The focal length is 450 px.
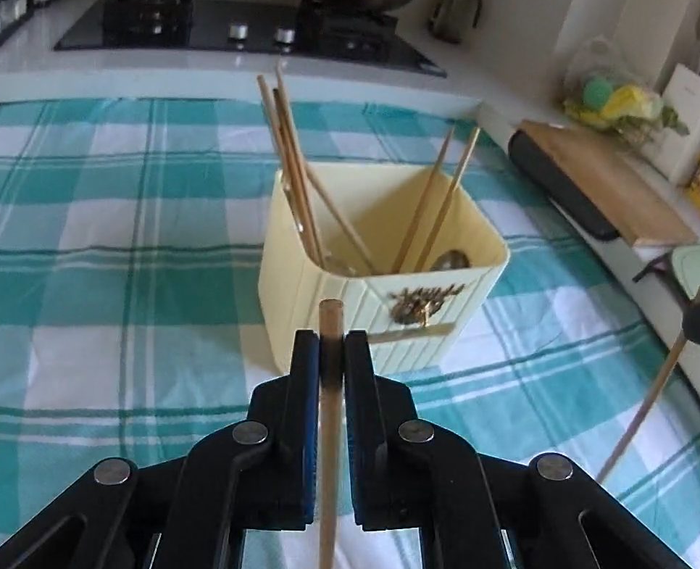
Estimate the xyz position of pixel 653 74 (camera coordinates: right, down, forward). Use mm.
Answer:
(708, -450, 766)

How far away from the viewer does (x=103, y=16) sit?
0.645m

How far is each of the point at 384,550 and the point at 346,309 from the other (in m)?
0.170

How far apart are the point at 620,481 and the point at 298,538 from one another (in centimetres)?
29.7

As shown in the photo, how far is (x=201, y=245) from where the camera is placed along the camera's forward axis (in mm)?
421

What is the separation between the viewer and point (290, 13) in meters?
0.925

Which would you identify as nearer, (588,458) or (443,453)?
(443,453)

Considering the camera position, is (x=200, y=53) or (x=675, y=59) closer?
(x=200, y=53)

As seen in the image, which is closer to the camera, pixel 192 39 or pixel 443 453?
pixel 443 453

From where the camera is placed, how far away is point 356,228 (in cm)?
39.2

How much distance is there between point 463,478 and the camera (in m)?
0.073

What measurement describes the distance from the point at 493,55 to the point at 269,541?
1.163 meters

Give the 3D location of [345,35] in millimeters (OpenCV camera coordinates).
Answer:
(-5, -515, 828)

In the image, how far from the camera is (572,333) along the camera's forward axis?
464 millimetres

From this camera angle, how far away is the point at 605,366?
43.8cm

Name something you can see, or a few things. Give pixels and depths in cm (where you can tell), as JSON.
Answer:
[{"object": "wooden cutting board", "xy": [606, 186], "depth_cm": 59.4}, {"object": "cream utensil holder", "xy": [292, 300], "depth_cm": 30.2}, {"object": "stove", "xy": [185, 22], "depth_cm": 71.7}, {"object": "wooden chopstick", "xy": [327, 475]}]

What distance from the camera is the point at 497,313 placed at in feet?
1.497

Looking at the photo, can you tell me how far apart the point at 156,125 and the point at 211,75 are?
0.397 ft
